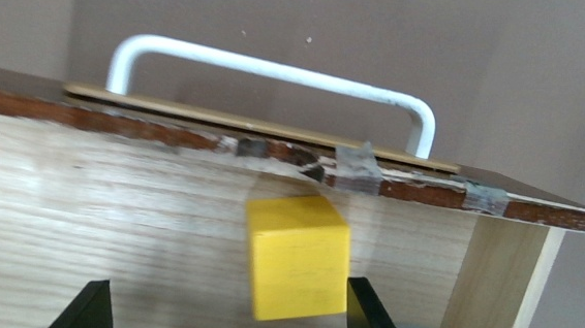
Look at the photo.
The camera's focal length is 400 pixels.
Looking at the image, the yellow block at x=299, y=234 is positioned relative to the white handle in this vertical direction: down.
The horizontal direction the yellow block at x=299, y=234 must move in the image to reach the white handle is left.
